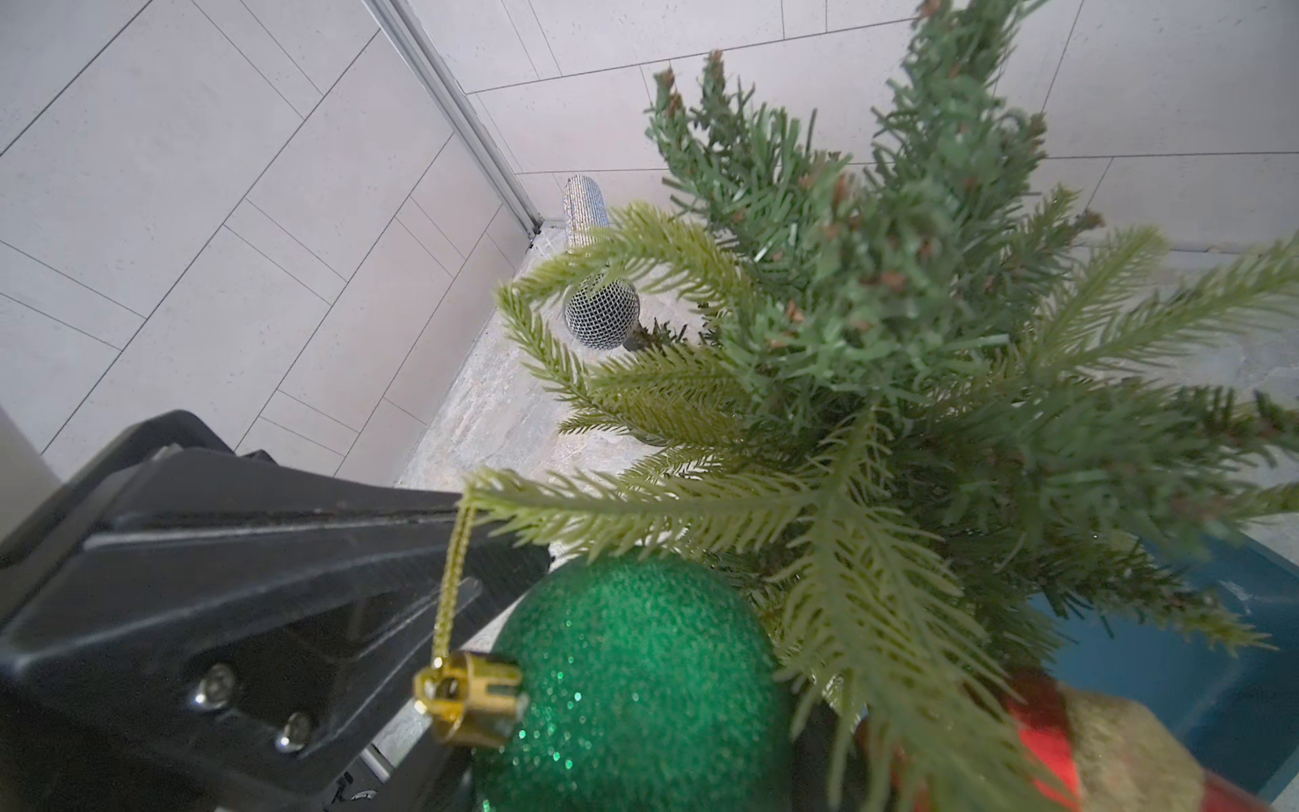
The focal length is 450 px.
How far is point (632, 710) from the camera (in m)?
0.07
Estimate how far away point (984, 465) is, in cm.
11.9
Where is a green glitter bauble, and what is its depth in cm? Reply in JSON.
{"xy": [656, 720], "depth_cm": 6.6}
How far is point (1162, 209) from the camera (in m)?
0.40
